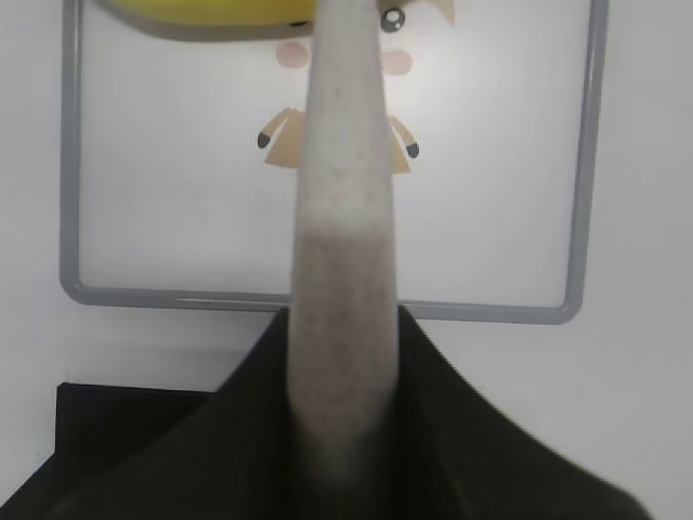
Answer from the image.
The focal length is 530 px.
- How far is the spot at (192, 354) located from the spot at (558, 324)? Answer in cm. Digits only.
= 16.2
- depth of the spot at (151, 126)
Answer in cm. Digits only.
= 22.2
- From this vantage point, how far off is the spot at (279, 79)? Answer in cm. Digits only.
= 22.1
